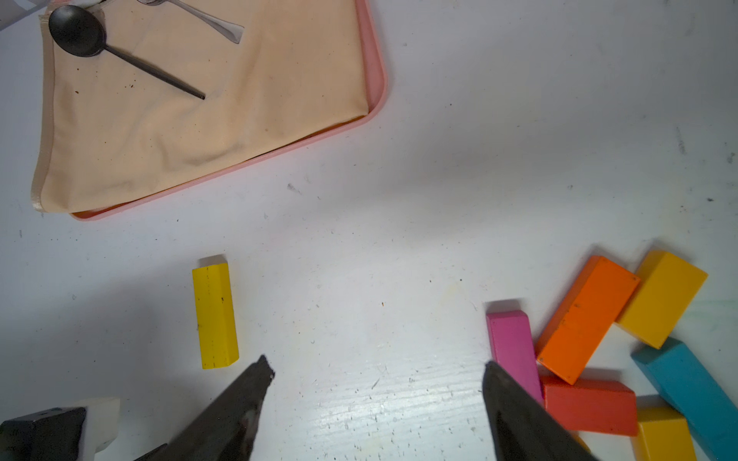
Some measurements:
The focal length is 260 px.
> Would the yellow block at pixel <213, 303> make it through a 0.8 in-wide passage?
no
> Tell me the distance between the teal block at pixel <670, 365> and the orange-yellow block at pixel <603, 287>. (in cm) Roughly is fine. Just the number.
6
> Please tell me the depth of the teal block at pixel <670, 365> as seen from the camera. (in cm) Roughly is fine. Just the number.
18
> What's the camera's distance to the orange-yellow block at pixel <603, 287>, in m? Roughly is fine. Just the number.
0.19
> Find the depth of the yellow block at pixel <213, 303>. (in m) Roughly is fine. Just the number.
0.25
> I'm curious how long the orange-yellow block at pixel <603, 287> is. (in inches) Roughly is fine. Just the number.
3
